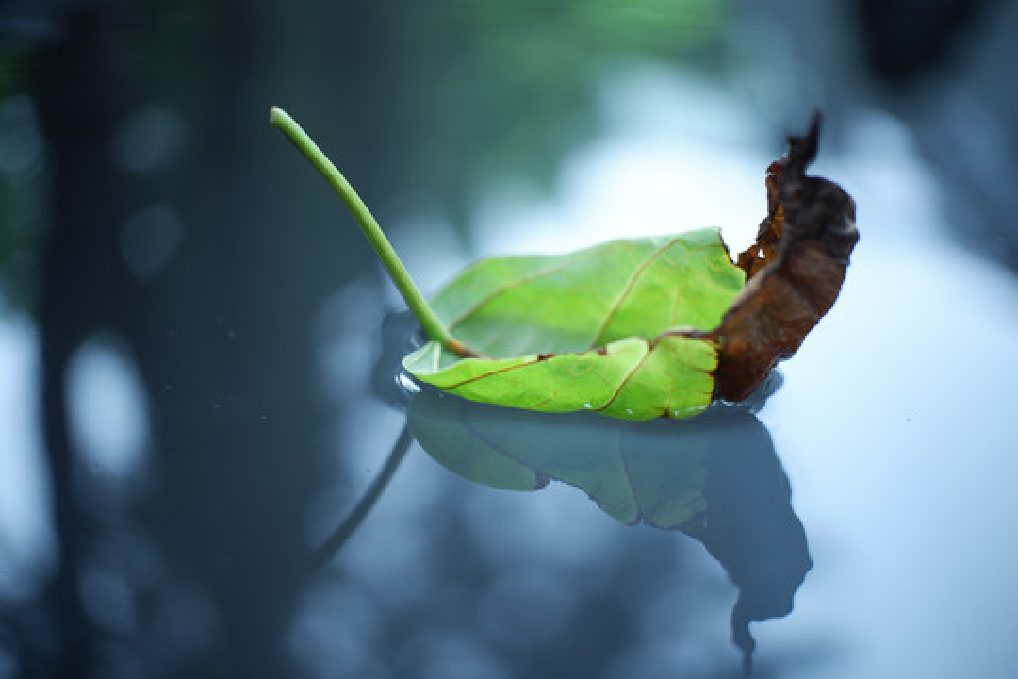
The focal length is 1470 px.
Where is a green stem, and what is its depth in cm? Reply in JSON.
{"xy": [370, 232], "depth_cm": 26.7}
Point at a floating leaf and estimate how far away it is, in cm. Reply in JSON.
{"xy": [628, 308], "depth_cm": 26.7}
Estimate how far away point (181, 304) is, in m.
0.297
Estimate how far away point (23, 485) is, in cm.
24.6
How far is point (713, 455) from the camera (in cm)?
24.8
